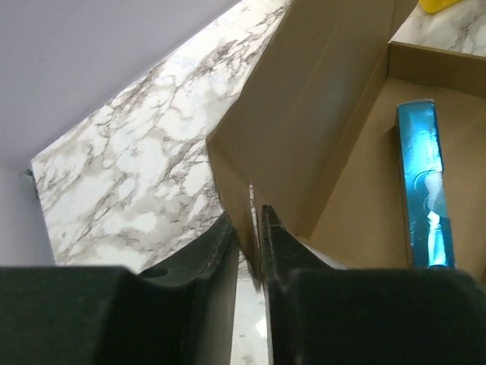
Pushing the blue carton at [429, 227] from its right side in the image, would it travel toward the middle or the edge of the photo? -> the middle
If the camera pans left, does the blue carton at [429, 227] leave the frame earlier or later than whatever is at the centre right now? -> earlier
